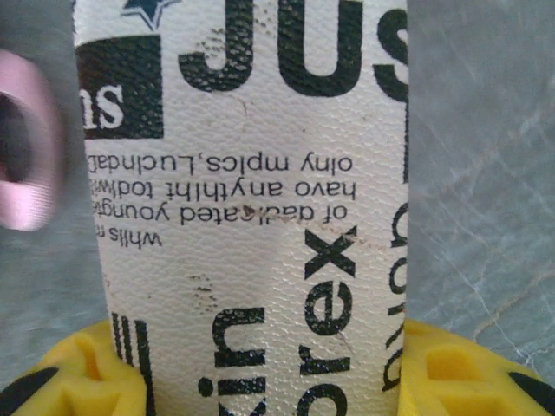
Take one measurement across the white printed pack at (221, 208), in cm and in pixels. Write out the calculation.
Actual span ≈ 5.5 cm
Edge pixels: (93, 208), (408, 208)
Span in the image = 408 - 93 = 315 px
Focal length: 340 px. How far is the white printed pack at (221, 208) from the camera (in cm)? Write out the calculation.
Distance from the camera = focal length × actual span / span in the image = 340 × 5.5 / 315 = 5.9 cm
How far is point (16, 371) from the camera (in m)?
0.148
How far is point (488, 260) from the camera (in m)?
0.122
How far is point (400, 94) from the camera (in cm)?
5.6
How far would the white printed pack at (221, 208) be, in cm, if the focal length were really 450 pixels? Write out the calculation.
Distance from the camera = focal length × actual span / span in the image = 450 × 5.5 / 315 = 7.9 cm
